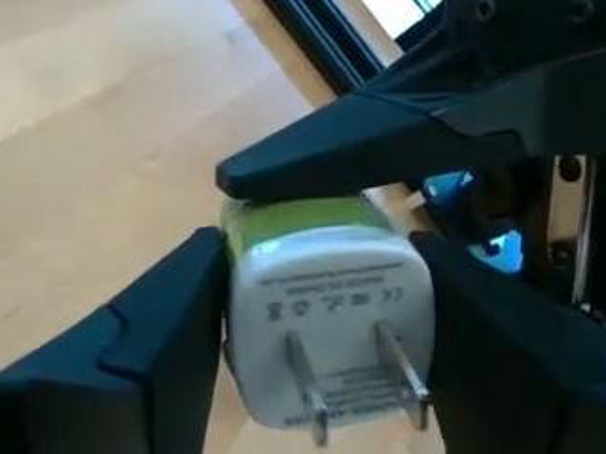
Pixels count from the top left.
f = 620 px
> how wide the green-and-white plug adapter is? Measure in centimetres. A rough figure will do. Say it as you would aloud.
three centimetres
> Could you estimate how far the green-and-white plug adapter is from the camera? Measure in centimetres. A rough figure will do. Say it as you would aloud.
nine centimetres
